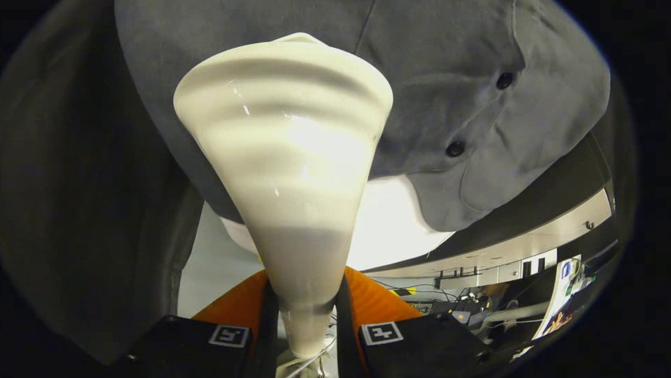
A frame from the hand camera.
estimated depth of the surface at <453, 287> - 112.2 centimeters
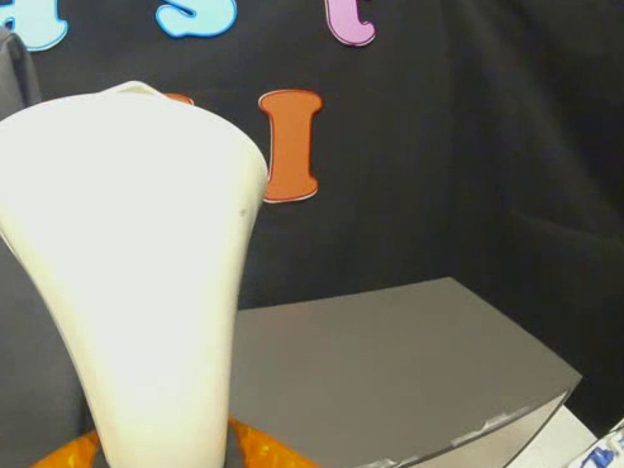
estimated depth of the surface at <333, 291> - 128.7 centimeters
